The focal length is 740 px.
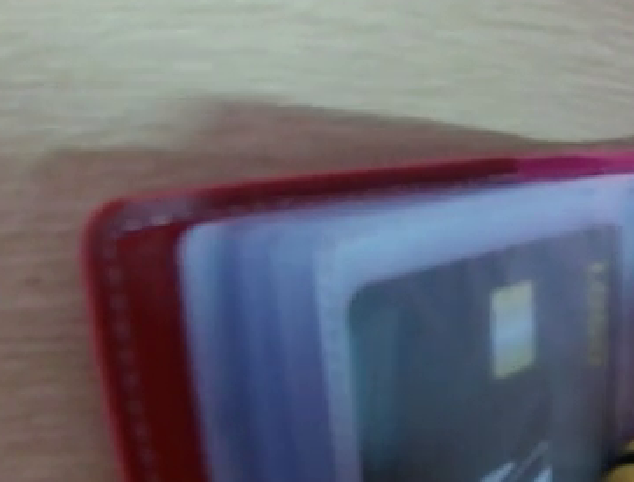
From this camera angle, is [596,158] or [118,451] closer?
[118,451]

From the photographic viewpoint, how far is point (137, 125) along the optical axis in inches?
3.35

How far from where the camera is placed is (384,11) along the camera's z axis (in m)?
0.094

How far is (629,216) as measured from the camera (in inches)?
4.15

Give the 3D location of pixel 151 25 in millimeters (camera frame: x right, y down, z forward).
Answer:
(-20, -26, 85)

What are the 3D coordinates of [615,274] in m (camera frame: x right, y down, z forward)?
(0.044, 0.004, 0.104)

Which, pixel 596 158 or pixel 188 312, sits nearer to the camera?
pixel 188 312

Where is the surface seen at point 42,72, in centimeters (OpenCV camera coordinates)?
(-3.3, -2.0, 8.1)

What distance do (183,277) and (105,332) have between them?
0.037ft

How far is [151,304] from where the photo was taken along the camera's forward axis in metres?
0.084

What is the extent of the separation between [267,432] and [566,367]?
4.4cm

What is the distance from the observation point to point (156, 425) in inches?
3.31

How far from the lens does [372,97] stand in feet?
0.312

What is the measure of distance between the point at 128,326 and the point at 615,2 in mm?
88

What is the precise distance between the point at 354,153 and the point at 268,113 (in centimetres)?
1.3

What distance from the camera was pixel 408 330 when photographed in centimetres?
8.3

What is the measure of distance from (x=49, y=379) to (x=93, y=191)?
0.075 feet

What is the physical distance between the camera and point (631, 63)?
10.9 centimetres

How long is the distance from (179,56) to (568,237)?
0.185ft

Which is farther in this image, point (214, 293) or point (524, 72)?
point (524, 72)

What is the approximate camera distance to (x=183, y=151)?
87mm
